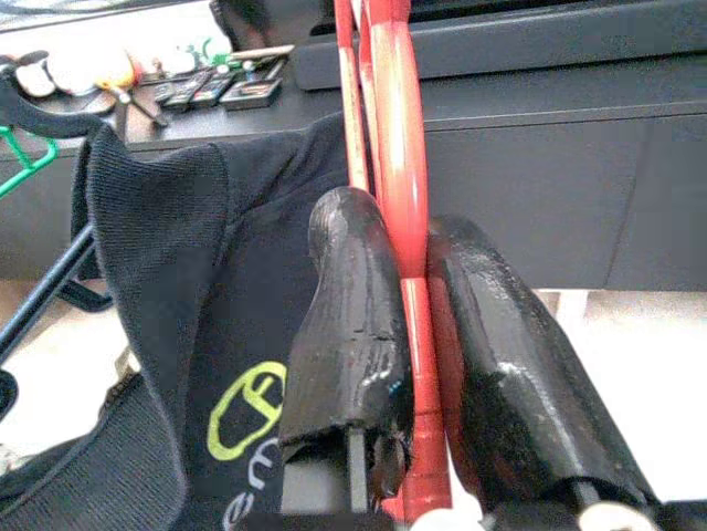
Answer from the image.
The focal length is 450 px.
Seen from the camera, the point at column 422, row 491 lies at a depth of 3 inches.
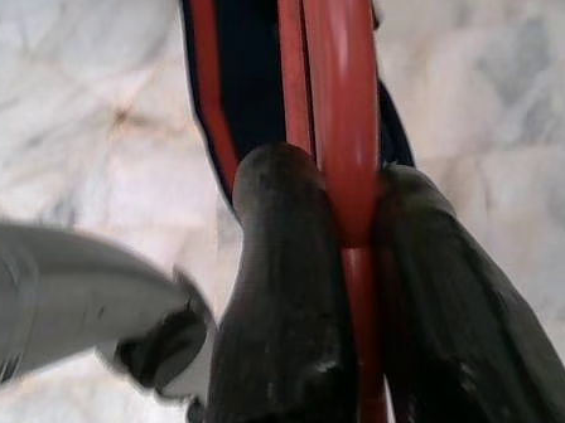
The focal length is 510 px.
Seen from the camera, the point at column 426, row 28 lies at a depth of 36 inches.
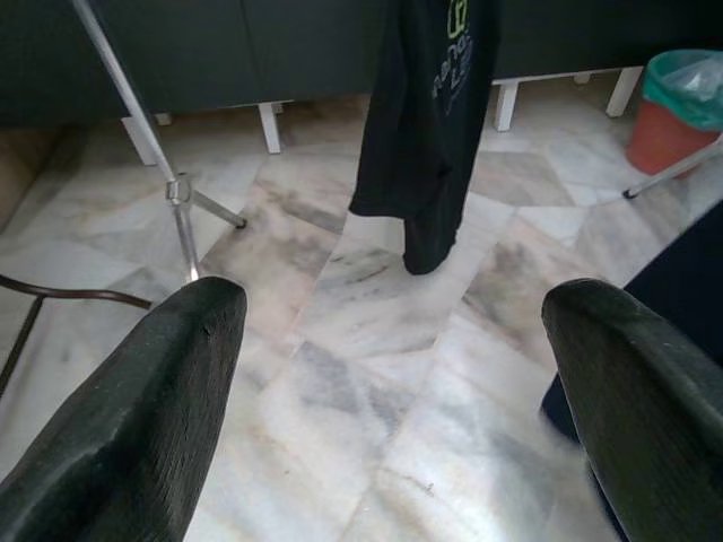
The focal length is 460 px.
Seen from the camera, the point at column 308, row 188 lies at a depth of 50 inches.
